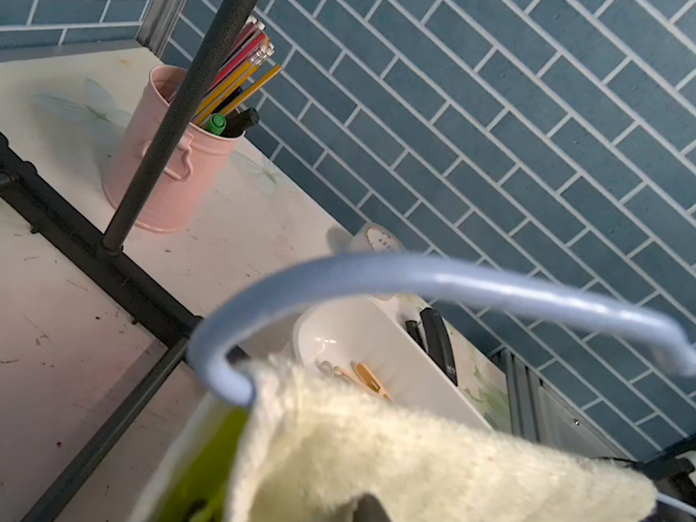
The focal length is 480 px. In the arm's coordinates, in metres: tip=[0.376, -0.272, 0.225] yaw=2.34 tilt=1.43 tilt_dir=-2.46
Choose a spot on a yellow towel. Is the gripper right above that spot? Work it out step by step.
Yellow towel: at (428, 484)
Going straight down, the gripper lands at: (285, 502)
Offset right in the image ≈ 0.025 m
Offset up in the image ≈ 0.004 m
Image right, in the arm's axes = (cos(yaw), sin(yaw)) = (cos(2.34), sin(2.34)) = (-0.696, 0.718)
Image up, in the arm's axes = (-sin(yaw), cos(yaw)) = (-0.718, -0.696)
Move = offset right × image right + offset up × image up = 0.025 × (-0.696, 0.718) + 0.004 × (-0.718, -0.696) = (-0.020, 0.015) m
New position = tip + move = (0.376, -0.272) + (-0.020, 0.015) = (0.356, -0.257) m
Length of the move = √((-0.020)² + 0.015²) = 0.025 m
Lined up (within 0.02 m)? 0.025 ≥ 0.02, so no
